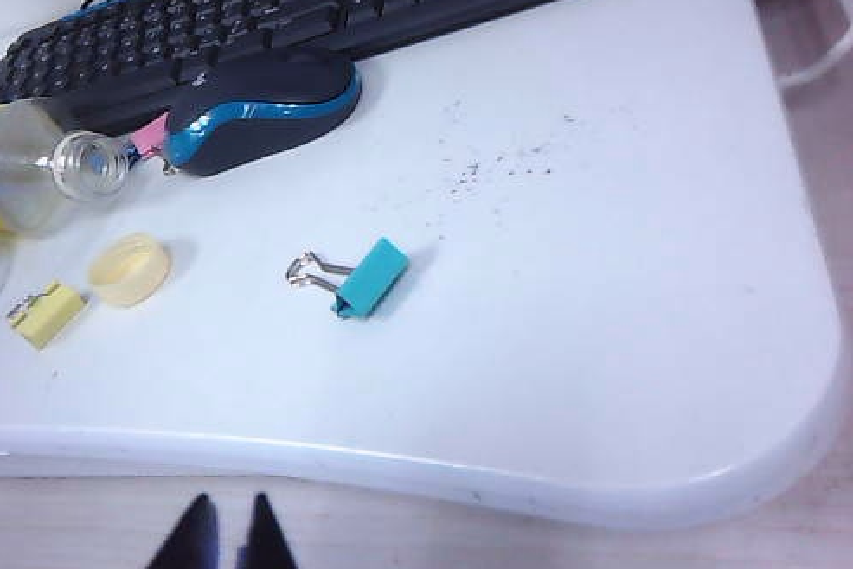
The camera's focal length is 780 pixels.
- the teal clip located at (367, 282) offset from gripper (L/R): Right by 0.9 inches.
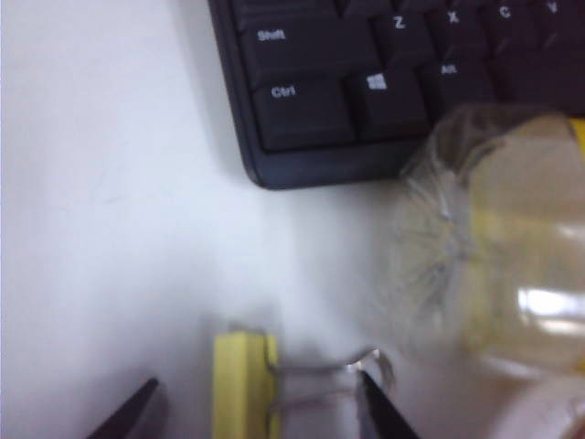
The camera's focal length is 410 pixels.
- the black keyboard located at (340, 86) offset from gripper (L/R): Right by 0.8 inches.
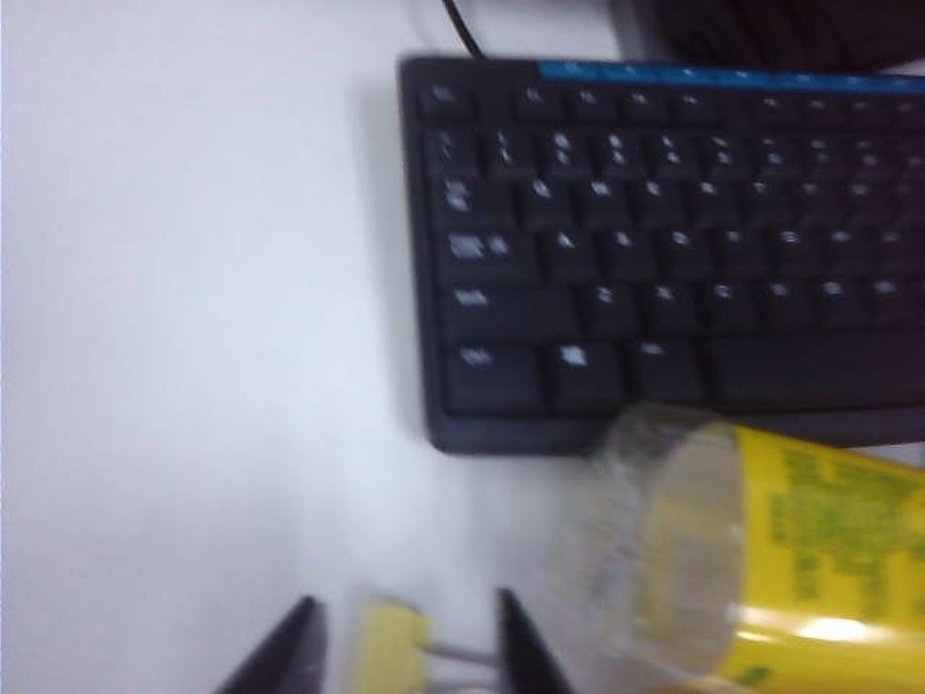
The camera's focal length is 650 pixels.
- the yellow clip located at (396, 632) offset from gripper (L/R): Left by 0.4 inches.
